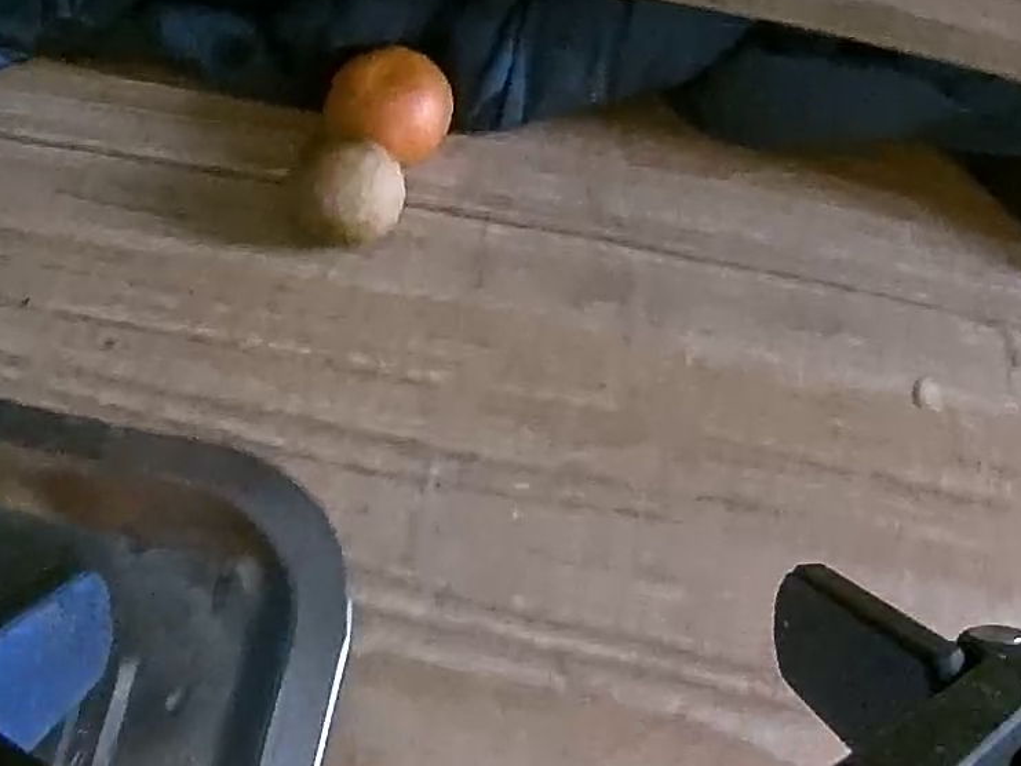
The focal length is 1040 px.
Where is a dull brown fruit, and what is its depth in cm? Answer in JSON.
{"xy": [352, 192], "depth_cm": 23.4}
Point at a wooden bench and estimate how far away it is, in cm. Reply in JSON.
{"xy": [707, 426], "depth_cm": 22.2}
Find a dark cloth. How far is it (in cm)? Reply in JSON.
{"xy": [183, 13], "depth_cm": 26.7}
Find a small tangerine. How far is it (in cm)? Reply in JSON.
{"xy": [390, 102], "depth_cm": 24.8}
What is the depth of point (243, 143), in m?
0.27
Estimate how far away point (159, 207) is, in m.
0.26
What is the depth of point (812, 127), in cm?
25.3
